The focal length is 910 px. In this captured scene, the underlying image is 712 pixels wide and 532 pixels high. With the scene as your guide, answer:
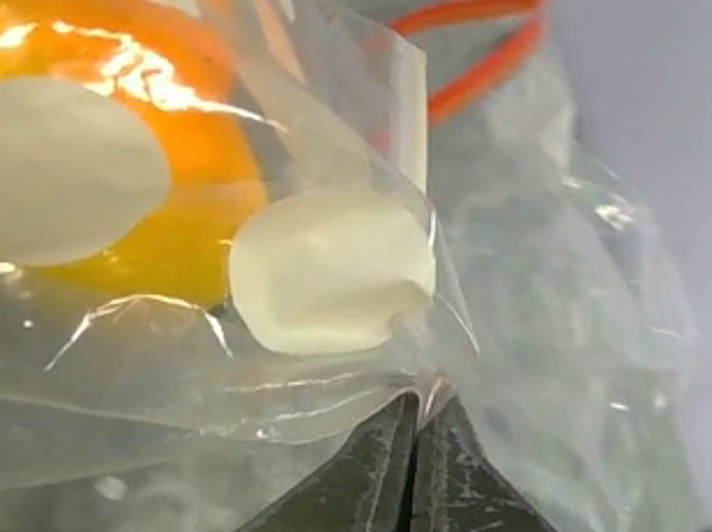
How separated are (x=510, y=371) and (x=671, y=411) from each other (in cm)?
23.5

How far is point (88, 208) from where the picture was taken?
19.1cm

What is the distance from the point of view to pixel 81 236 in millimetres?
194

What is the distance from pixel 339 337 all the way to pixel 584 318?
1.250ft

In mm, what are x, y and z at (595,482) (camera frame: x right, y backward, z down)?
(134, -490, 121)

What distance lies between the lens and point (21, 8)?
0.177m

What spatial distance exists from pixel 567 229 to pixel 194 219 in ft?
1.369

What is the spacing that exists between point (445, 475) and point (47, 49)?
121mm

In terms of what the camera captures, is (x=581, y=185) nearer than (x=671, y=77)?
Yes

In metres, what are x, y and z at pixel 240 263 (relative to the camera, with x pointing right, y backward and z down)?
(-0.024, -0.196, 0.000)

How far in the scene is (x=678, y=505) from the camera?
58.2cm

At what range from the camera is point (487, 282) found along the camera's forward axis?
0.463m

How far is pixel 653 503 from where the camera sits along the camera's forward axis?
1.802ft

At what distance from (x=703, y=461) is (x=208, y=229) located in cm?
57.2

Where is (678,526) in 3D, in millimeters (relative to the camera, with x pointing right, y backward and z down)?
(213, -571, 173)

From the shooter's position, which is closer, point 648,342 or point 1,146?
point 1,146

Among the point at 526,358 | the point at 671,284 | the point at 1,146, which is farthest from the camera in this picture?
the point at 671,284

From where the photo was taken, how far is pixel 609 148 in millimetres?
708

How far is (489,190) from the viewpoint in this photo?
1.638ft

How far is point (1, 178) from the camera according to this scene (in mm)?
183

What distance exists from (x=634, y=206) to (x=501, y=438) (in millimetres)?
336

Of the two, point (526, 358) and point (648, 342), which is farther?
point (648, 342)

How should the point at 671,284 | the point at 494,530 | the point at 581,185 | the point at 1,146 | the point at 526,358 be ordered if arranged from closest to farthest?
1. the point at 494,530
2. the point at 1,146
3. the point at 526,358
4. the point at 581,185
5. the point at 671,284
